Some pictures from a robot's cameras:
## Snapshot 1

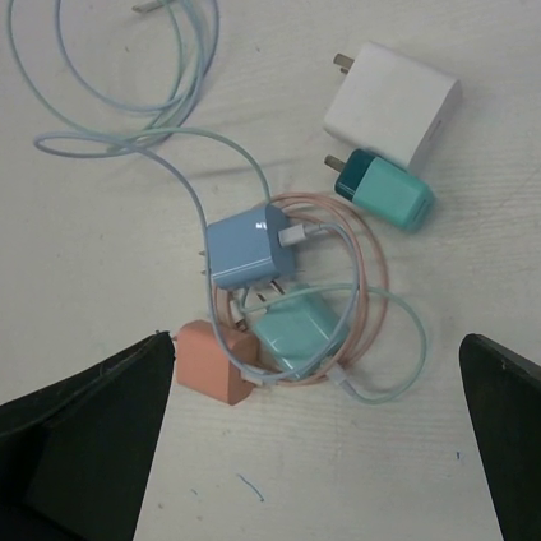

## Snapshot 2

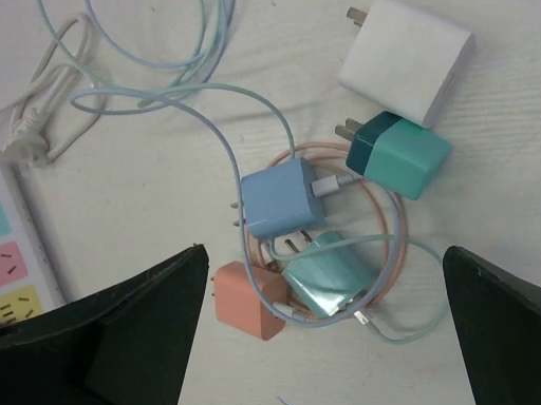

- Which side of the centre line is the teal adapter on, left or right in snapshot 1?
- Right.
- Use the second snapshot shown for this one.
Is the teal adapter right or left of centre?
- Right.
